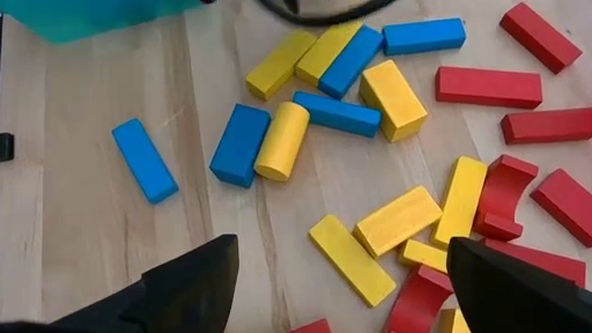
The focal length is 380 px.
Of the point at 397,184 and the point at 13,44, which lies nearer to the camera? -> point at 397,184
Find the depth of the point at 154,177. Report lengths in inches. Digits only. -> 12.4
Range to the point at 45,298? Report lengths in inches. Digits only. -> 11.7
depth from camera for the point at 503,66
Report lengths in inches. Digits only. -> 13.9
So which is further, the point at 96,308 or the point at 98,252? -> point at 98,252
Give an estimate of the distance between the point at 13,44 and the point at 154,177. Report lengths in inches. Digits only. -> 9.0
